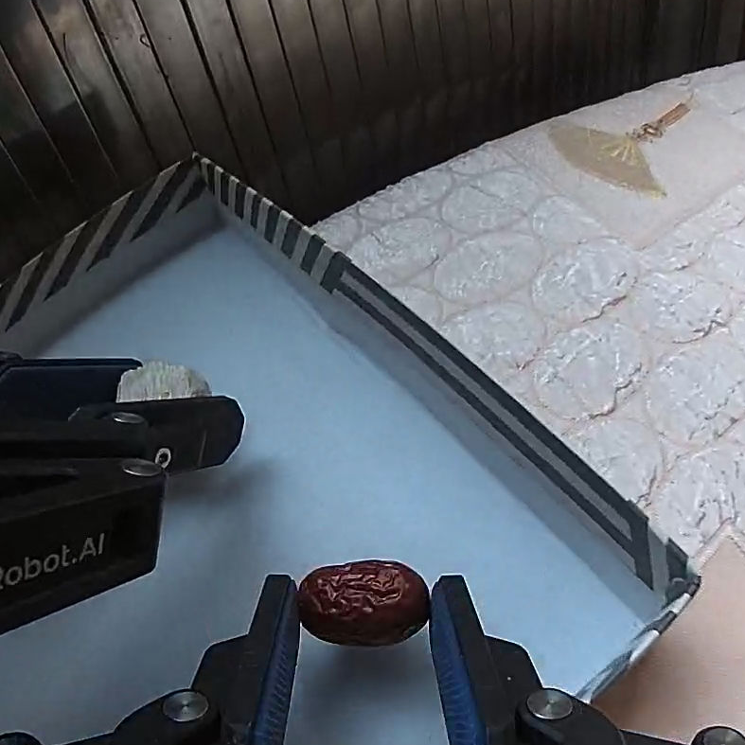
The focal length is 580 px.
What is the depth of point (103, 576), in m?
0.08
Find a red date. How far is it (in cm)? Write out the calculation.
Pixel: (361, 601)
Edge pixels: (363, 560), (363, 645)
Apparent span = 645 - 560 = 85 px
True span ≈ 1.8 cm
Distance = focal length × true span / apparent span = 580 × 1.8 / 85 = 12.3 cm
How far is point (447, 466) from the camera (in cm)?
16.0
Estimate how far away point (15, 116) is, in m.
0.21
